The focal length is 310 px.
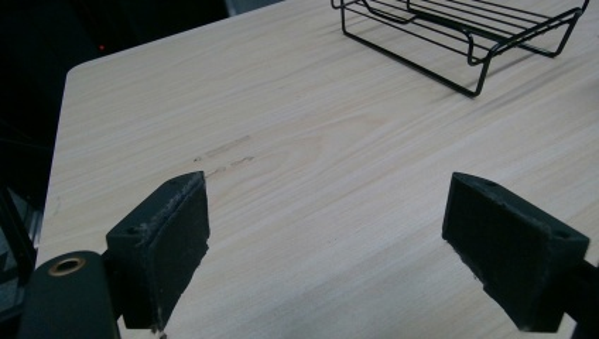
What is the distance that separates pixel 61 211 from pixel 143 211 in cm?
22.5

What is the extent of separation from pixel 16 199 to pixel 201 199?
155.6 centimetres

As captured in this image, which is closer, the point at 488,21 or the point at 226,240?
the point at 226,240

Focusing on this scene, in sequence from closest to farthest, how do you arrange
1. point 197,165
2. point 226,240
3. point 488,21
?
1. point 226,240
2. point 197,165
3. point 488,21

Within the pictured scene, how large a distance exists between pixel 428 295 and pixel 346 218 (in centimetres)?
6.4

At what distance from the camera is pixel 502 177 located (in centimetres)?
20.2

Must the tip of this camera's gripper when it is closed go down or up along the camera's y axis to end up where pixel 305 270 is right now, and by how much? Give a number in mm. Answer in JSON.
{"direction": "down", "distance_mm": 51}

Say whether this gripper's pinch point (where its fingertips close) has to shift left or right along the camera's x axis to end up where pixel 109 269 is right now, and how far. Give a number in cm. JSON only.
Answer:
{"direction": "left", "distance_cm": 5.2}

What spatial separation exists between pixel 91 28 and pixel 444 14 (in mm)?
1242

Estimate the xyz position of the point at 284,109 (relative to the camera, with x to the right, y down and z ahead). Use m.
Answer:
(-0.014, -0.057, 0.292)

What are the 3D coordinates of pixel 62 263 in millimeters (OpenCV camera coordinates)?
(-50, 20, 64)

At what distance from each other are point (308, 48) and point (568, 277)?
0.353 m

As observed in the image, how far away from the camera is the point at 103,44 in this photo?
3.831ft

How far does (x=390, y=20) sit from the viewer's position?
39.5cm

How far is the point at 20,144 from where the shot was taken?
115.1 cm

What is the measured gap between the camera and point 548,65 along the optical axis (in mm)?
280

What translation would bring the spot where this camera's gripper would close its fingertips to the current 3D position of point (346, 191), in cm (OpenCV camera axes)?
(2.3, 0.7, 9.9)

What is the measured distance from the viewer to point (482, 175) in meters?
0.205

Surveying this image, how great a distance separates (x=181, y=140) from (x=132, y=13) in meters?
1.125

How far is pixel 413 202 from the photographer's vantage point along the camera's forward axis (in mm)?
199

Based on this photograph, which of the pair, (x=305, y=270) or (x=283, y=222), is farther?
(x=283, y=222)

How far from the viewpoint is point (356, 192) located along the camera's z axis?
21.1cm

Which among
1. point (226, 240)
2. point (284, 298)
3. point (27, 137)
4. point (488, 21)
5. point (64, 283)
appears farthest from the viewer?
point (27, 137)

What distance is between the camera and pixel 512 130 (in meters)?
0.230

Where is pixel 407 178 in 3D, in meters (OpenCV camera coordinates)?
(0.075, 0.006, 0.213)

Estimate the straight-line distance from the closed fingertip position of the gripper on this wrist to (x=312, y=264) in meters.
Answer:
0.081
